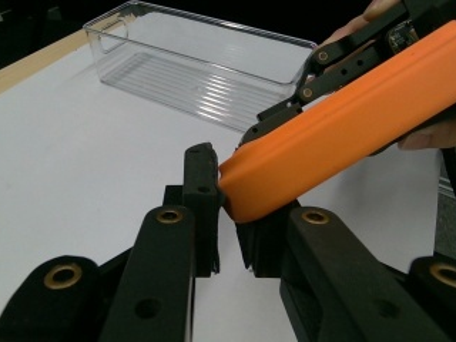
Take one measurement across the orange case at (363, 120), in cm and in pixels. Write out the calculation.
Physical size ≈ 1.9 cm
Endpoints: (344, 87), (380, 147)
Size in the image = √((380 - 344)² + (147 - 87)²) = 70 px
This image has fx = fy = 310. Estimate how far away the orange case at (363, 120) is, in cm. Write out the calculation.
Depth = focal length × physical size / size in the image = 310 × 1.9 / 70 = 8.4 cm
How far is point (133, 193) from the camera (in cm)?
29.0
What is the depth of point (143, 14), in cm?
41.8
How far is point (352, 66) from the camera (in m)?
0.176
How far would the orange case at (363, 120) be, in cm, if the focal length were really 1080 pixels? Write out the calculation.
Depth = focal length × physical size / size in the image = 1080 × 1.9 / 70 = 29.3 cm
